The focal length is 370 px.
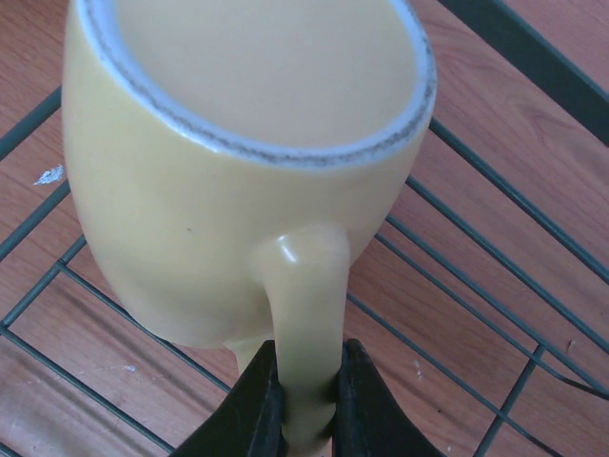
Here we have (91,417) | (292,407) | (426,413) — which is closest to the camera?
(292,407)

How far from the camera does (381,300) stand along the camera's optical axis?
18.9 centimetres

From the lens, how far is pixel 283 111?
63 mm

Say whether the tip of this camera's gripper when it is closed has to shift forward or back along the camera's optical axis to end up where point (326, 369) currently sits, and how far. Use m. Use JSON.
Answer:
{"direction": "back", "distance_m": 0.021}

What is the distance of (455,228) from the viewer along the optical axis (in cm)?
20.2

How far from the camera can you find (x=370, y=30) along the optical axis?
3.10 inches

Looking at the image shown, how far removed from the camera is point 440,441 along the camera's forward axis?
183 mm

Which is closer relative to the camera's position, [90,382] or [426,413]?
[90,382]

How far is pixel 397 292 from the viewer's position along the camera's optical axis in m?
0.191

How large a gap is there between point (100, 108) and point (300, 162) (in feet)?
0.115

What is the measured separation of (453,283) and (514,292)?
1.45 inches

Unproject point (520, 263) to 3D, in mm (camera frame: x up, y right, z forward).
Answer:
(-20, 120, 205)

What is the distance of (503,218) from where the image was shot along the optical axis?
208 millimetres

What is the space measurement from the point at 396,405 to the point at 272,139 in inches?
1.90

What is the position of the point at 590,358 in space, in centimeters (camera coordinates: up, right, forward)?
(-7.3, 15.9, 20.4)

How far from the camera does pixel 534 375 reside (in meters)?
0.197

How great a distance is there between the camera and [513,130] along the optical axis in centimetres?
21.7

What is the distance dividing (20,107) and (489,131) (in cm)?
24.3

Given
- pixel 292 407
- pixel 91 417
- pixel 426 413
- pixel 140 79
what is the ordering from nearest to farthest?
pixel 140 79 < pixel 292 407 < pixel 91 417 < pixel 426 413

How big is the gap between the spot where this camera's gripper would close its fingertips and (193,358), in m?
0.094

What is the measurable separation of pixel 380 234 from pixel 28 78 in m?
0.185

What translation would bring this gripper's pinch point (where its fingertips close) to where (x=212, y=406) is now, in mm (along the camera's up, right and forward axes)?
(-49, -43, 72)

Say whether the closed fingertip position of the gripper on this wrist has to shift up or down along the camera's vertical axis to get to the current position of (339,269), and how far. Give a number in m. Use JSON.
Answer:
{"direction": "up", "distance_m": 0.025}

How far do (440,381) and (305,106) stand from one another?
0.172m

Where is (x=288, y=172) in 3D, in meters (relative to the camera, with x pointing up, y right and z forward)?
(0.009, -0.002, 0.060)

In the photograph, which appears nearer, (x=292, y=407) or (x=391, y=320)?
(x=292, y=407)

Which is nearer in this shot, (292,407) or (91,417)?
(292,407)
